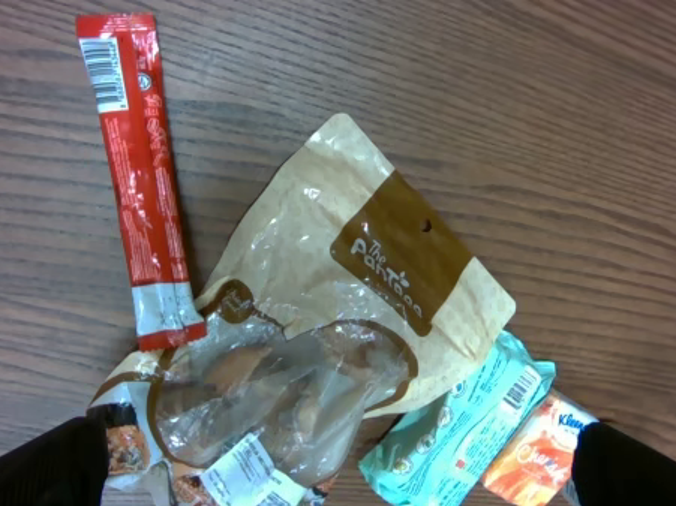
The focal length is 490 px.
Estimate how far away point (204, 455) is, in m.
0.255
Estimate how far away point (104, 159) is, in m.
0.234
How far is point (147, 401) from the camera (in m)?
0.246
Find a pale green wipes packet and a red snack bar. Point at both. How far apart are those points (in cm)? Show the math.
Pale green wipes packet: pixel (426, 464), depth ≈ 28.5 cm
Red snack bar: pixel (116, 36), depth ≈ 21.8 cm
Difference in the image plane ≈ 26.7 cm
Depth difference = 28.5 - 21.8 = 6.7 cm
Straight-line distance = √(difference in the image plane² + depth difference²) = √(26.7² + 6.7²) = 27.5 cm
